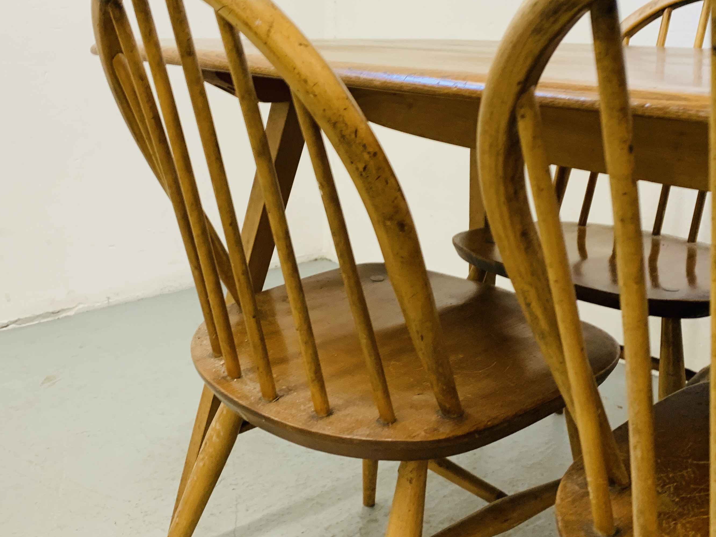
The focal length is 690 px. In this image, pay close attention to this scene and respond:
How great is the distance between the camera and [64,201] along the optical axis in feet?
6.51

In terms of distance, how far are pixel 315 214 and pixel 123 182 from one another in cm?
76

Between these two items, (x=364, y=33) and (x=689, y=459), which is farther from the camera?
(x=364, y=33)

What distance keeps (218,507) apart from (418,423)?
0.74m

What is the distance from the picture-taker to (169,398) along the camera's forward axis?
1.60 metres

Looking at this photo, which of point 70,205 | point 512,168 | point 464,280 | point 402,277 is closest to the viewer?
point 512,168

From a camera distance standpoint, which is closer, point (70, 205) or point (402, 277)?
point (402, 277)

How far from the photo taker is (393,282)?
0.57 m

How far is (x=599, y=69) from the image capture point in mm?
334

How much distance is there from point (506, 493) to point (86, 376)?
1034 mm

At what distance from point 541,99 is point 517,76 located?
0.09 meters

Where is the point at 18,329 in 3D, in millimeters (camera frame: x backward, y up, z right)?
(-1971, -174, -978)

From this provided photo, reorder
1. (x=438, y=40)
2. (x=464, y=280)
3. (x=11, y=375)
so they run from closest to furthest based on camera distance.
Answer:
1. (x=464, y=280)
2. (x=438, y=40)
3. (x=11, y=375)

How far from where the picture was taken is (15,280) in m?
1.95

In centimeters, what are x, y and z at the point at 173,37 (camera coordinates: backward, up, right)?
(-64, 22, -18)

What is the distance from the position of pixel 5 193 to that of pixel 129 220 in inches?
14.7

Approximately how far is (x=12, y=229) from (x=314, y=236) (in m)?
1.08

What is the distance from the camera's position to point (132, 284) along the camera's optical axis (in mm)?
2188

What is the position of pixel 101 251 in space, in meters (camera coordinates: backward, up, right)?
(-2.10, 0.05, -0.79)

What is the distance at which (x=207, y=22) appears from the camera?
213cm

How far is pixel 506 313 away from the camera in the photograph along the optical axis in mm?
894

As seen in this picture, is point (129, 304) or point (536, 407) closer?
point (536, 407)

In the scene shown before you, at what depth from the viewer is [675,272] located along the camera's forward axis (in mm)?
1074
